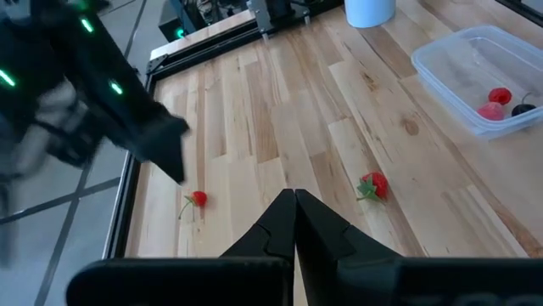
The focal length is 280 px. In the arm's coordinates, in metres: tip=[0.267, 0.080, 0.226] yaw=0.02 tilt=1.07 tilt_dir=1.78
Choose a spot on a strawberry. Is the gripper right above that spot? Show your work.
Strawberry: at (372, 188)
Going straight down, the gripper lands: below the picture
Gap right in the picture ≈ 0.041 m
Gap up in the picture ≈ 0.131 m
Picture right, in the arm's axes = (cos(yaw), sin(yaw)) = (cos(0.02), sin(0.02)) = (1.000, 0.020)
Picture up, in the arm's axes = (-sin(yaw), cos(yaw)) = (-0.020, 1.000)
Move = gap right * picture right + gap up * picture up = 0.041 * (1.000, 0.020) + 0.131 * (-0.020, 1.000) = (0.038, 0.132) m
New position = tip + move = (0.267, 0.080) + (0.038, 0.132) = (0.305, 0.212) m
Length of the move = sqrt(0.038^2 + 0.132^2) = 0.137 m
Lined up (within 0.02 m)? 0.137 >= 0.02, so no
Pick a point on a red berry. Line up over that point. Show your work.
Red berry: at (501, 96)
Going straight down, the gripper lands: below the picture
Gap right in the picture ≈ 0.235 m
Gap up in the picture ≈ 0.240 m
Picture right, in the arm's axes = (cos(yaw), sin(yaw)) = (cos(0.02), sin(0.02)) = (1.000, 0.020)
Picture up, in the arm's axes = (-sin(yaw), cos(yaw)) = (-0.020, 1.000)
Move = gap right * picture right + gap up * picture up = 0.235 * (1.000, 0.020) + 0.240 * (-0.020, 1.000) = (0.230, 0.245) m
New position = tip + move = (0.267, 0.080) + (0.230, 0.245) = (0.497, 0.325) m
Length of the move = sqrt(0.230^2 + 0.245^2) = 0.336 m
Lined up before the move (within 0.02 m)? 0.336 >= 0.02, so no
